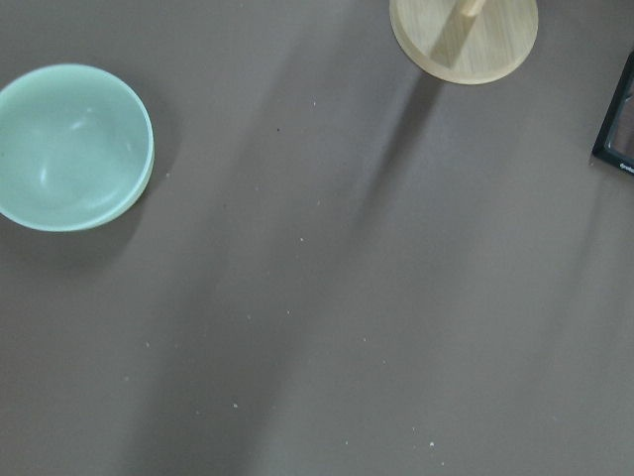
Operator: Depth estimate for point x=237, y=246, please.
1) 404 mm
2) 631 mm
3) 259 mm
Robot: 1)
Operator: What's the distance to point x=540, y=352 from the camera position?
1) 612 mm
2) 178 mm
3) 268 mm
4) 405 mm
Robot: 4)
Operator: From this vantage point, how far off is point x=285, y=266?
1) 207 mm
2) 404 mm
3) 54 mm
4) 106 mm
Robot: 2)
